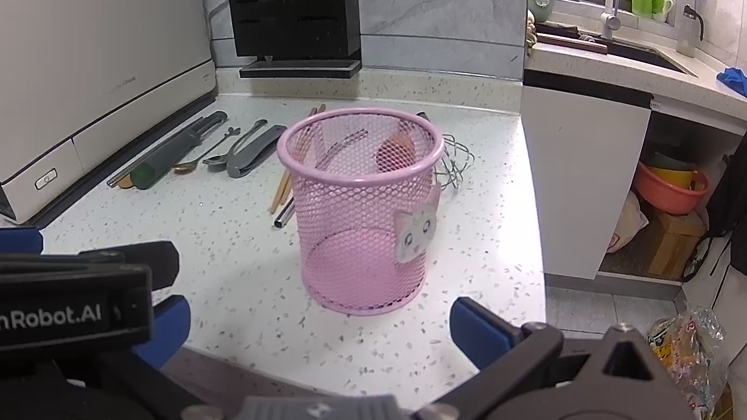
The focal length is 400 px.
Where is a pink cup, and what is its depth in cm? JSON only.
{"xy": [362, 212], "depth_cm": 18.2}
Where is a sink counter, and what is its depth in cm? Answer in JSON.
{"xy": [623, 61], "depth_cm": 73.7}
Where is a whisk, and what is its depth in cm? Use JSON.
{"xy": [456, 163], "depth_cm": 36.2}
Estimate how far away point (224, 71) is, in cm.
57.2
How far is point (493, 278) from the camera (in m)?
0.241
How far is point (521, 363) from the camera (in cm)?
7.2
